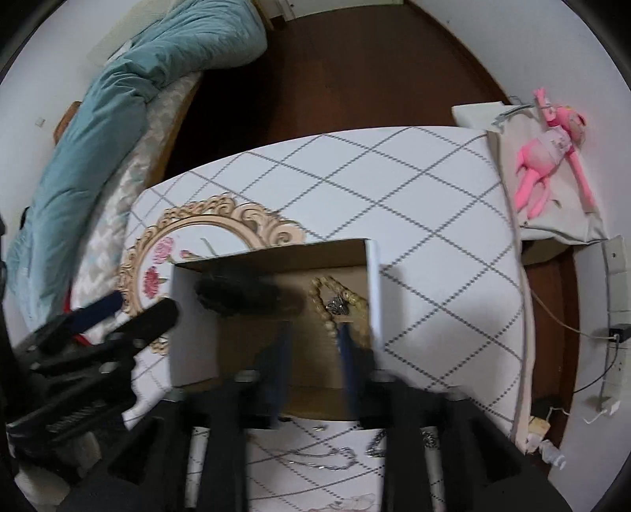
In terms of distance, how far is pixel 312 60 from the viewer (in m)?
0.897

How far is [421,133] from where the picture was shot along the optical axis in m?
0.223

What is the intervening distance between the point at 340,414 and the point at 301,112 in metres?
1.006

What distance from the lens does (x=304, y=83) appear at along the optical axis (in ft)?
2.860

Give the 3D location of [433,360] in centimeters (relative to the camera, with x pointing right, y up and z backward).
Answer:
(10.5, -8.1, -18.3)

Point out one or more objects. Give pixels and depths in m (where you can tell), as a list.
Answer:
- pink plush toy (552, 149)
- gold beaded bracelet (335, 305)
- open cardboard box (373, 284): 0.143 m
- black wristband (245, 297): 0.193 m

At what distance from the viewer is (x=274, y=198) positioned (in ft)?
0.847

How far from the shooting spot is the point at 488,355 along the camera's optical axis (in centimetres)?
16.7

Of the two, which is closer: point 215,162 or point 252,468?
point 252,468

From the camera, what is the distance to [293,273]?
0.761 feet

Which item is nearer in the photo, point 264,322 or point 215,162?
point 264,322

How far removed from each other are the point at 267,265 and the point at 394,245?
0.116m

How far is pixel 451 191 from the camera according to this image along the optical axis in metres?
0.204

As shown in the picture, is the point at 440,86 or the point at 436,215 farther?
the point at 440,86

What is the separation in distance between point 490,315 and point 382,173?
17.3 cm

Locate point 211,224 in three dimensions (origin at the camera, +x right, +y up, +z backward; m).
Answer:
(-0.125, 0.053, -0.278)

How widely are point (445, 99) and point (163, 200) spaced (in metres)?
0.992

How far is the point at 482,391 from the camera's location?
16.1 centimetres
